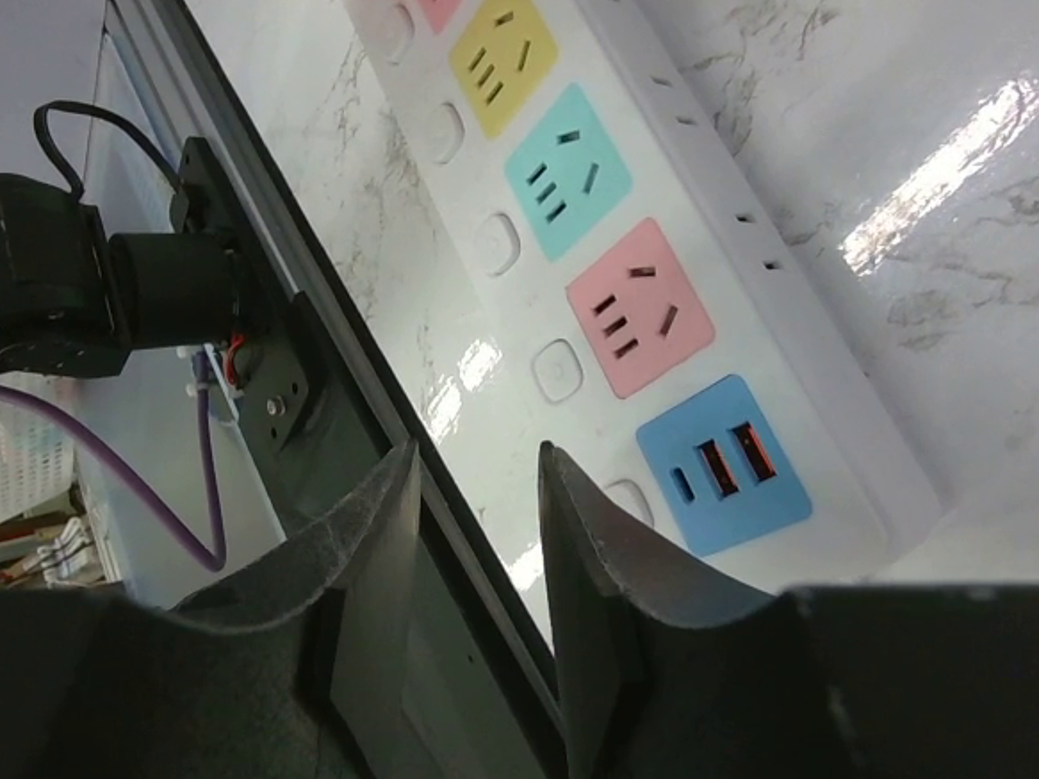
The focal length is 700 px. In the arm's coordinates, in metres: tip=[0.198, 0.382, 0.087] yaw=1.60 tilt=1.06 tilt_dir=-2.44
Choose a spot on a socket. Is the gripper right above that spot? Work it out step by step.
Socket: pixel (567, 175)
Where the gripper would land: (610, 432)
Gap right in the picture ≈ -0.013 m
Gap up in the picture ≈ 0.066 m
Picture right, in the arm's axes = (cos(yaw), sin(yaw)) = (cos(1.60), sin(1.60)) = (-0.029, 1.000)
Picture up, in the arm's axes = (-sin(yaw), cos(yaw)) = (-1.000, -0.029)
Move = gap right * picture right + gap up * picture up = -0.013 * (-0.029, 1.000) + 0.066 * (-1.000, -0.029) = (-0.066, -0.015) m
Target = tip + move = (0.198, 0.382) + (-0.066, -0.015) = (0.132, 0.367) m
Distance to move = sqrt((-0.066)^2 + (-0.015)^2) = 0.068 m
Lined up (within 0.02 m)? 0.068 >= 0.02, so no
